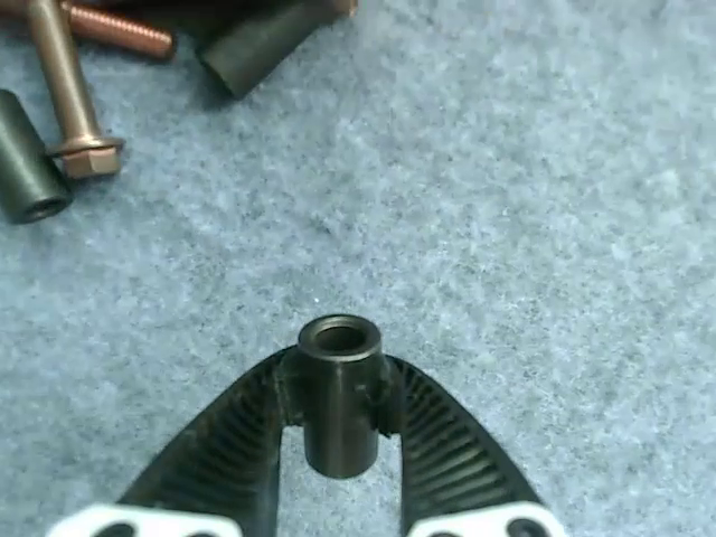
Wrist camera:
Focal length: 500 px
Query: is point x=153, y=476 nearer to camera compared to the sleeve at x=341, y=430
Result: yep
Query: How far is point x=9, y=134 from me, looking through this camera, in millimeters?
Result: approximately 138 mm
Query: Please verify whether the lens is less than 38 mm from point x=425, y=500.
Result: nope
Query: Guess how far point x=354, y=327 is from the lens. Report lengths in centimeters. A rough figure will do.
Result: approximately 12 cm
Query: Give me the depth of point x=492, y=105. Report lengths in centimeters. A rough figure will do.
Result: approximately 16 cm
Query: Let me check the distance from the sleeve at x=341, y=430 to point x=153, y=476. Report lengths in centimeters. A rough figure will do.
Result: approximately 4 cm
